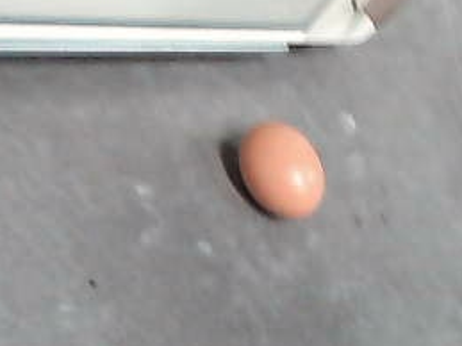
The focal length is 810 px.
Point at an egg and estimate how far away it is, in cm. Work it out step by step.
Position in the image: (280, 166)
Edge pixels: (281, 123), (281, 216)
Apparent span = 216 − 123 = 93 px
Real span ≈ 5.4 cm
Distance = focal length × real span / apparent span = 810 × 5.4 / 93 = 47.0 cm
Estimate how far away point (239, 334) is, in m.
0.409
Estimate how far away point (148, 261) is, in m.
0.405
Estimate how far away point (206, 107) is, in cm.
49.1
